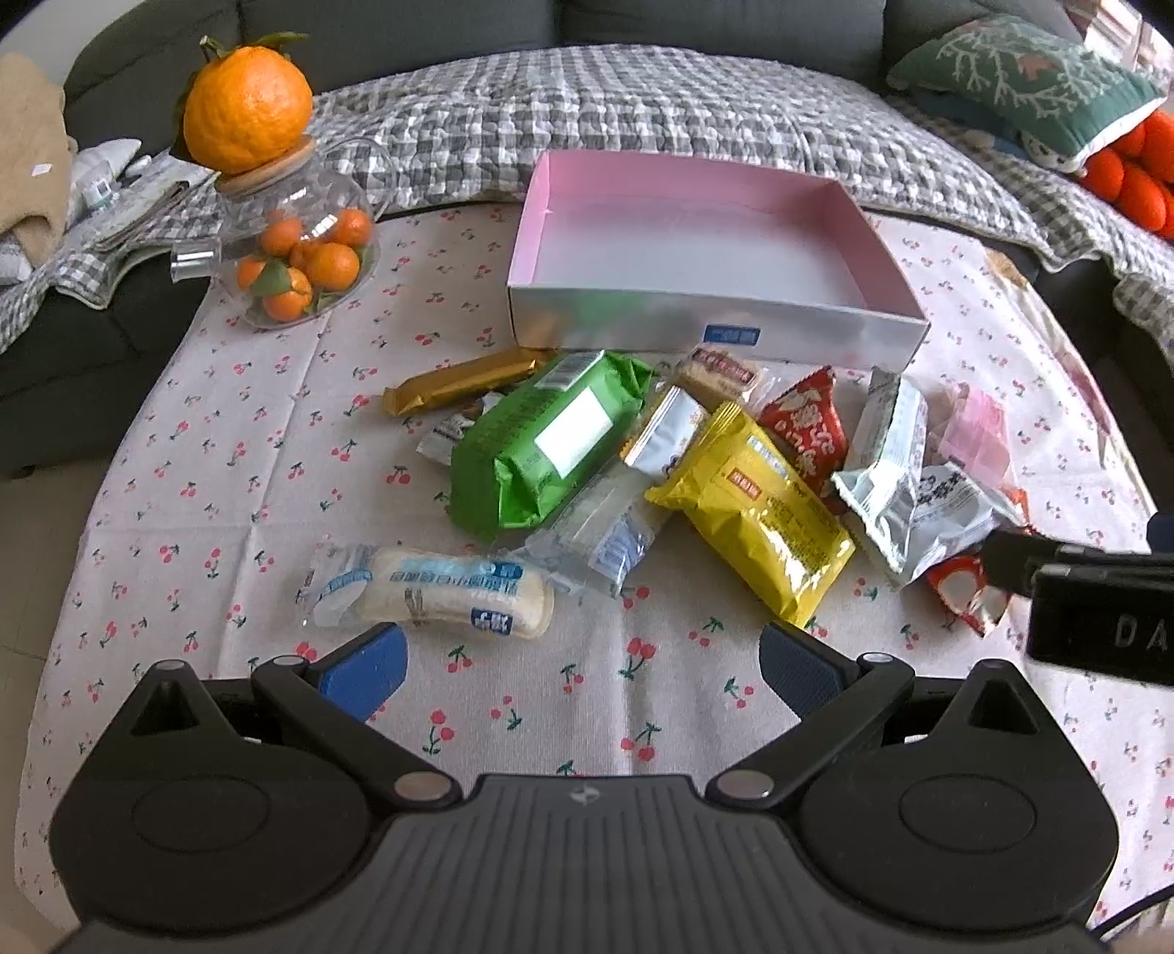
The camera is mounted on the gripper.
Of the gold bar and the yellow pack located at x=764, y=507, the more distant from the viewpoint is the gold bar.
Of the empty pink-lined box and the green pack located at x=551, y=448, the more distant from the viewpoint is the empty pink-lined box.
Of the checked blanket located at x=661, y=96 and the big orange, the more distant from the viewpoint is the checked blanket.
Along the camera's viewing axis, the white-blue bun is 206 mm out.
